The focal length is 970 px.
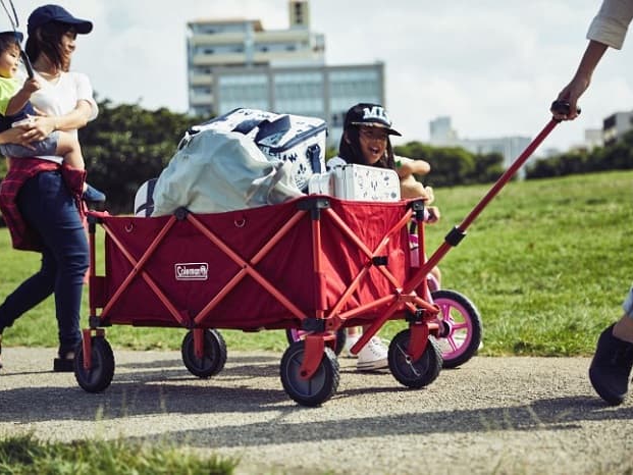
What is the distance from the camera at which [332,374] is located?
4095 millimetres

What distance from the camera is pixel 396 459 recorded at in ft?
9.94

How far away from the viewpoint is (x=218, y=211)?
14.7 feet

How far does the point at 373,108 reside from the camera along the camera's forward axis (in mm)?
5254

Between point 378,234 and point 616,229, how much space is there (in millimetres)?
9049

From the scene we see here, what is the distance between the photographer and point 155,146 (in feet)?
156

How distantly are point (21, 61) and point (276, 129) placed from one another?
1.90 meters

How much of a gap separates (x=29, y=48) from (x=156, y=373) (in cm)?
201

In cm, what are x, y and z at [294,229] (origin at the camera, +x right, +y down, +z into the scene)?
(-10, -3, 424)

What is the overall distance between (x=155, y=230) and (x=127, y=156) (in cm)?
4233

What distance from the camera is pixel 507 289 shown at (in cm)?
932

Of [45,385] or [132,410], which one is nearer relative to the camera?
[132,410]

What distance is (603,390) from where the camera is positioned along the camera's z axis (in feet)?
12.5

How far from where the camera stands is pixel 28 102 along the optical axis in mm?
5342

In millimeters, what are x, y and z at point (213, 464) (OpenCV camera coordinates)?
(-305, 672, 2874)

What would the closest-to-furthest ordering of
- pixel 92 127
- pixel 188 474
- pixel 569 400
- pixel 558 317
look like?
1. pixel 188 474
2. pixel 569 400
3. pixel 558 317
4. pixel 92 127

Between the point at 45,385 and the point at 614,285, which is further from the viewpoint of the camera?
the point at 614,285

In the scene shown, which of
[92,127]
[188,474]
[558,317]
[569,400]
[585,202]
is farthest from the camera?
[92,127]

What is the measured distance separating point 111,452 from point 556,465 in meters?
1.38

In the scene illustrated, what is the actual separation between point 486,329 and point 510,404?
9.21 ft

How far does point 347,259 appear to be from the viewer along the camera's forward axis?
430 cm

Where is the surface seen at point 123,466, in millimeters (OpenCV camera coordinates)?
(-587, 697, 2953)

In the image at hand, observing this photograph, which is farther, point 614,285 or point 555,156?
point 555,156
